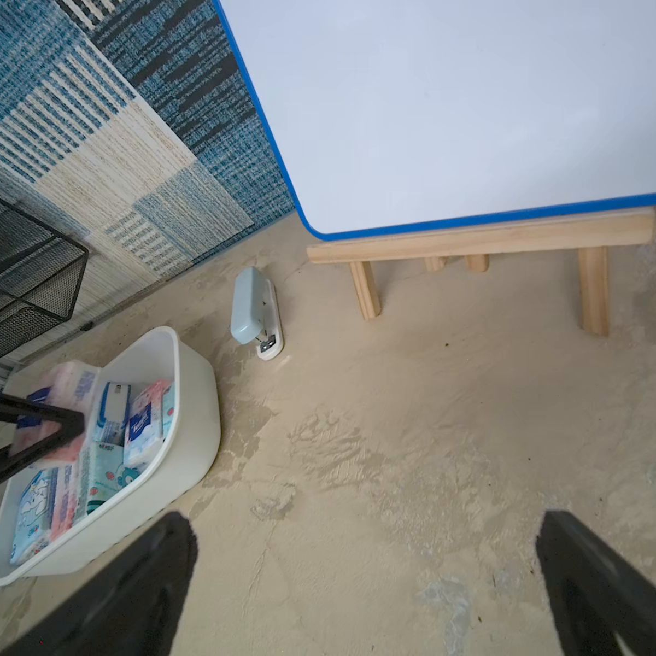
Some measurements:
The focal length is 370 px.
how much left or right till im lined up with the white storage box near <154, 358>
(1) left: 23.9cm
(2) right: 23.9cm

1

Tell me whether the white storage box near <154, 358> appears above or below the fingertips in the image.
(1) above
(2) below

1

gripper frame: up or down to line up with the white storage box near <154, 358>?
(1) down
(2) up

1

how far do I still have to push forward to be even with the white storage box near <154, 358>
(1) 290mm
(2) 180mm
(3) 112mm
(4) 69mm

1

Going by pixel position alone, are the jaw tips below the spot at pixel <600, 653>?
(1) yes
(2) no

2

